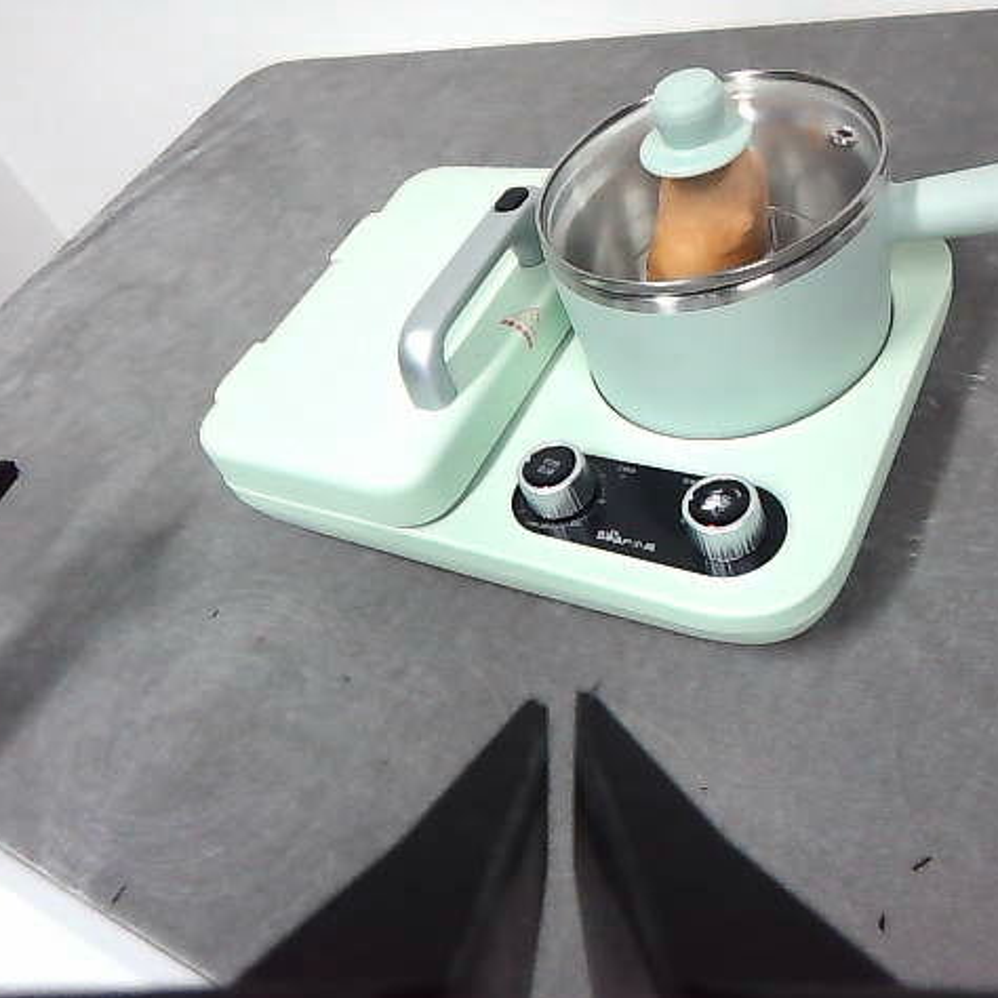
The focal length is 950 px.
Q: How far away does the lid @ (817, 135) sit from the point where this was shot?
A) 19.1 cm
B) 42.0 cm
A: B) 42.0 cm
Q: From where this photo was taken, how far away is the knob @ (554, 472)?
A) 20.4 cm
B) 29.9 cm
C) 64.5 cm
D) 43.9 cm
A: D) 43.9 cm
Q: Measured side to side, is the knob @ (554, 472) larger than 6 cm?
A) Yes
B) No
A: B) No
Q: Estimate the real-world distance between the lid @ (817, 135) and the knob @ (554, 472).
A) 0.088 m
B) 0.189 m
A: B) 0.189 m
